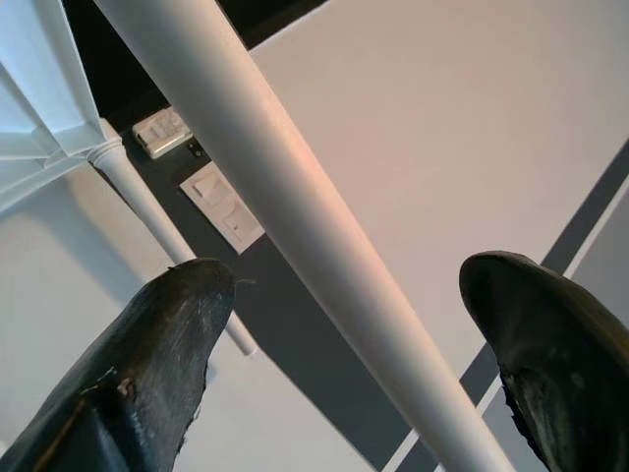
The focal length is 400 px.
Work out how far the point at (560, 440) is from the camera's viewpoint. roughly 6.8 cm
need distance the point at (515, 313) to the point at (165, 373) roughly 6.8 cm
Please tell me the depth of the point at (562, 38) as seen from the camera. roughly 86.7 cm
